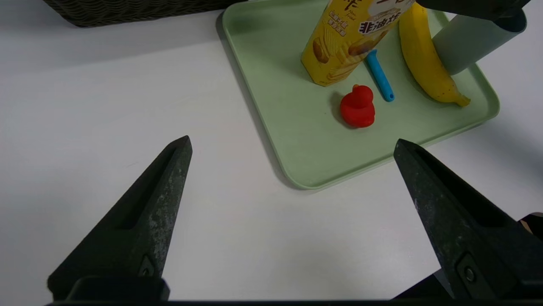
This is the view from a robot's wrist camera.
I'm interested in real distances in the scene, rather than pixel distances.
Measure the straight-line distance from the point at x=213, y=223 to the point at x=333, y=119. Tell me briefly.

19.7 cm or so.

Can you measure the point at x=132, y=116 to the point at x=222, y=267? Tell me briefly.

approx 18.8 cm

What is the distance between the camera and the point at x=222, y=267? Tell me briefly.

27.2 cm or so.

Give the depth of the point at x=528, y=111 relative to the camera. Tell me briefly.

45.1 cm or so.

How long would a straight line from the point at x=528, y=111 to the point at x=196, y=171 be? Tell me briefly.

Estimated: 54.1 cm.

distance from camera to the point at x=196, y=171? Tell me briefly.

Roughly 29.6 cm.

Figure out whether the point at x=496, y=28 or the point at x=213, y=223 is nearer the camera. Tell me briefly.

Closer: the point at x=213, y=223

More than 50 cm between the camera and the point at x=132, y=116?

No

